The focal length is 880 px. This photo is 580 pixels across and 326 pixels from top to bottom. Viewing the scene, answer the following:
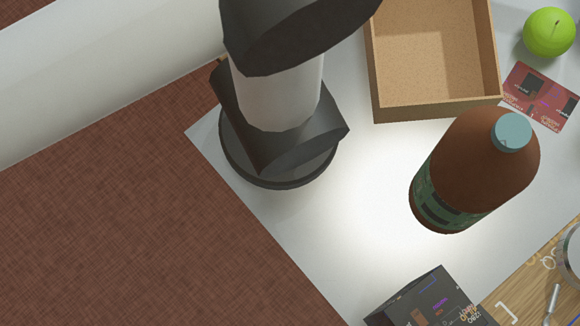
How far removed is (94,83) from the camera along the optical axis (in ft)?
1.828

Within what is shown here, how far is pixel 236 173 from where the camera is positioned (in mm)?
1024

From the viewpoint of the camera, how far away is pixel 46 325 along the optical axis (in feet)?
5.318

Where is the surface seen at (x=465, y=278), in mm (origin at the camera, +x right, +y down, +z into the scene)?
(199, 131, 999)

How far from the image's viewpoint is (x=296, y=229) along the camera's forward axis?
3.316ft

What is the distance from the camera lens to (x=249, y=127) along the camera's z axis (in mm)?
884

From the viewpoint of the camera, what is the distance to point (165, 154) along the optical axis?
66.52 inches

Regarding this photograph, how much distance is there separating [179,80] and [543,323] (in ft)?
3.122

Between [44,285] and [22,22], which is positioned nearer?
[22,22]

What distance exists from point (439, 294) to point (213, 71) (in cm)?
32.0

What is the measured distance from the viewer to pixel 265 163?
0.880 metres

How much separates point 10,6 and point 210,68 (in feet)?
1.373

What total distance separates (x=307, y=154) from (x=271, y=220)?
0.394 feet

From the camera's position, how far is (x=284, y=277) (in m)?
1.641

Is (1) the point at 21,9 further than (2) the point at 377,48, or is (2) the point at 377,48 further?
(1) the point at 21,9

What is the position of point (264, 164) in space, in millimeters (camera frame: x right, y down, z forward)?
(-26, 2, 880)

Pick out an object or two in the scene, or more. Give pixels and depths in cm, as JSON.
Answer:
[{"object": "bottle", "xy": [474, 169], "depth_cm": 76.2}, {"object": "card", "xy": [538, 96], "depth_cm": 104.4}]

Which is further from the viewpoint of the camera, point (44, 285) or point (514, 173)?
point (44, 285)
